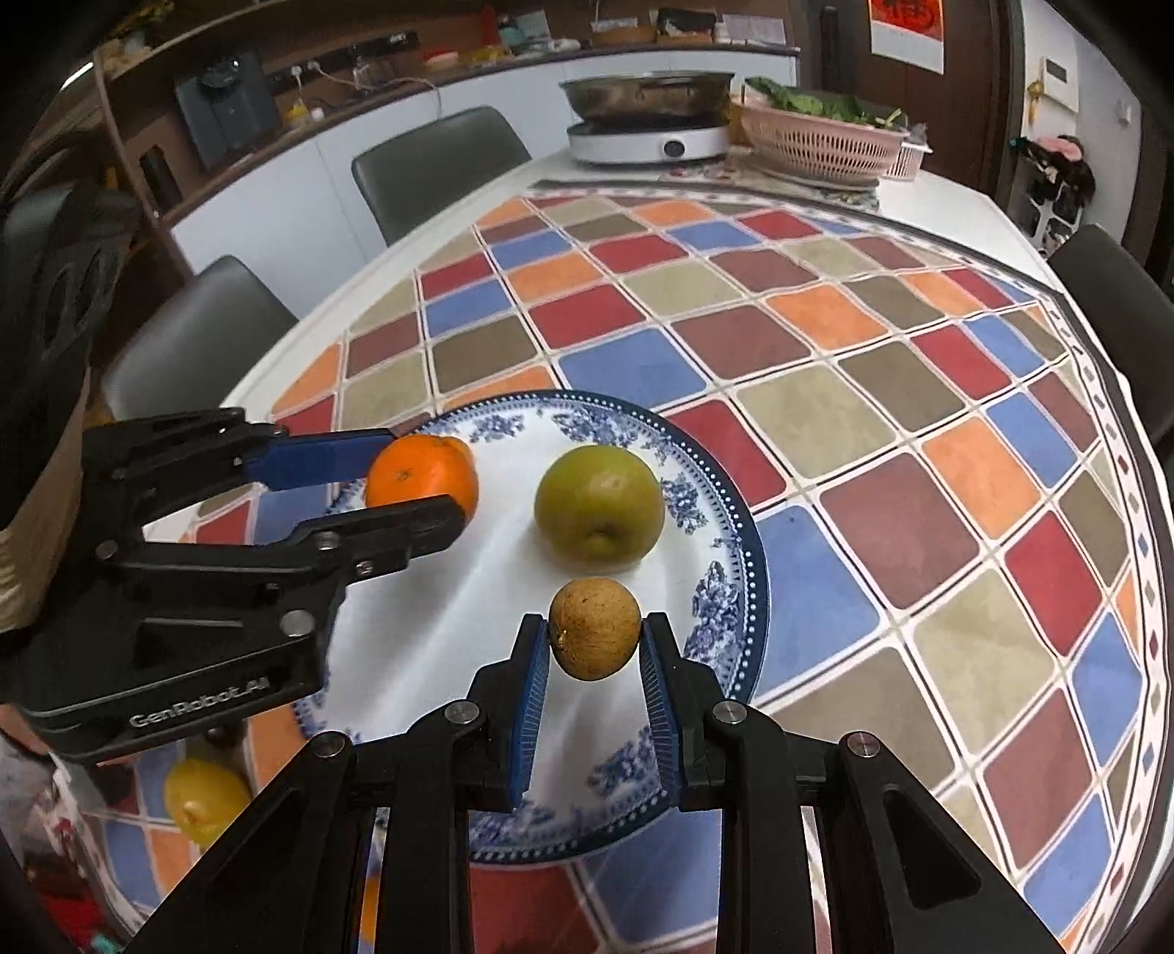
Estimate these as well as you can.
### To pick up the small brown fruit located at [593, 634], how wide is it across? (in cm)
2.4 cm

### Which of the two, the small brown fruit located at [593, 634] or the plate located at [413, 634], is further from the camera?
the plate

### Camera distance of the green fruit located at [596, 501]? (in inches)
6.1 in

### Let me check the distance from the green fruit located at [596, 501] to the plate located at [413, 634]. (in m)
0.102 m

